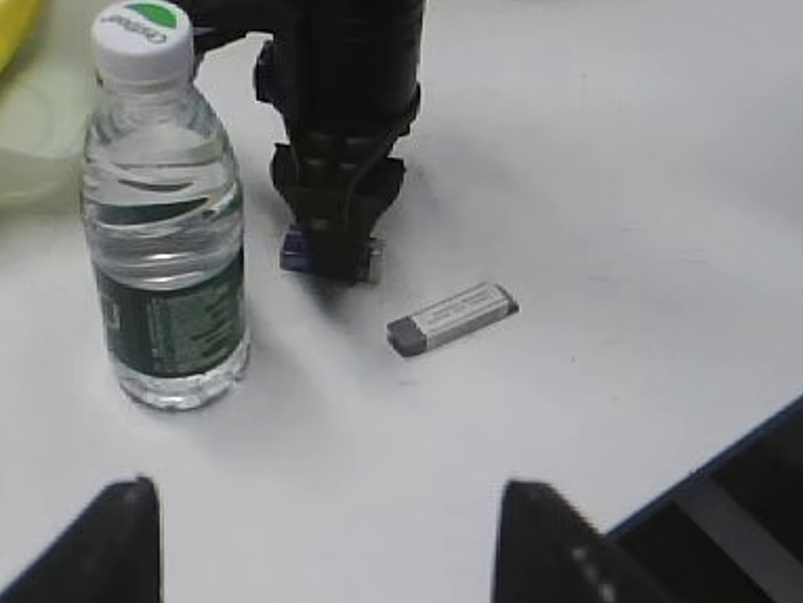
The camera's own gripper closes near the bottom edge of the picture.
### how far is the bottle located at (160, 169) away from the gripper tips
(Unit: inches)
approx. 9 in

